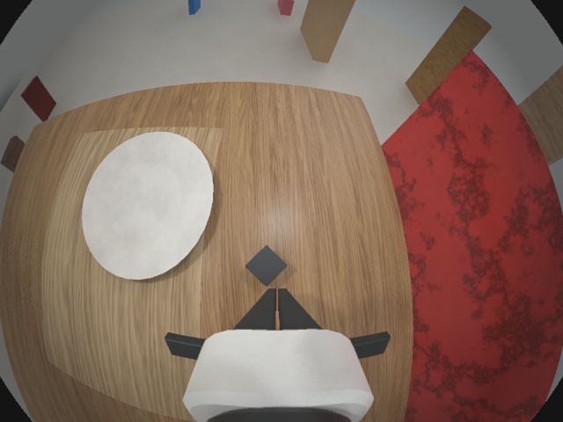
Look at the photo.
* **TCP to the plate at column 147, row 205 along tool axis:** 0.073 metres.
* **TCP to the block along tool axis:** 0.042 metres.
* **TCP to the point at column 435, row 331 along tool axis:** 0.109 metres.
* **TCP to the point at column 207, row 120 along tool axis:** 0.148 metres.
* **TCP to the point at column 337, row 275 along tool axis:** 0.073 metres.
